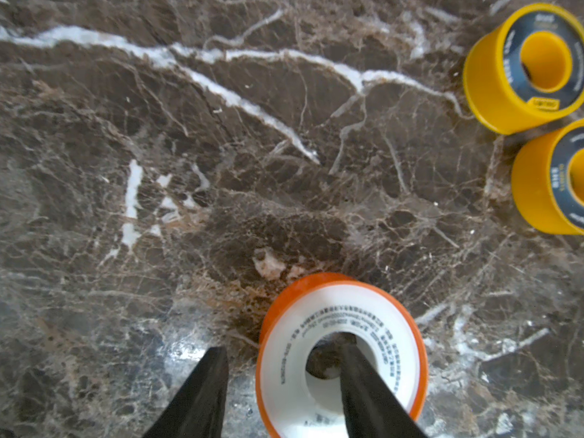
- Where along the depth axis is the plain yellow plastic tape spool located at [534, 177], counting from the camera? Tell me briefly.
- The plain yellow plastic tape spool located at [534, 177] sits about 4.9 in away.
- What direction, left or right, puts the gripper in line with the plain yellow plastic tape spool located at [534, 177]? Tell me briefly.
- The answer is right.
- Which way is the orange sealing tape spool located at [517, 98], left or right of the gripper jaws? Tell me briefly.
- Right, judging by the image.
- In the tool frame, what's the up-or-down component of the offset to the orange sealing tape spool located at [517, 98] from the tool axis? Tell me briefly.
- Target offset 3.3 in up.
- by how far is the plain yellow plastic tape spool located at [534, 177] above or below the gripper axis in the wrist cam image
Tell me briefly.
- Target offset 1.9 in up.
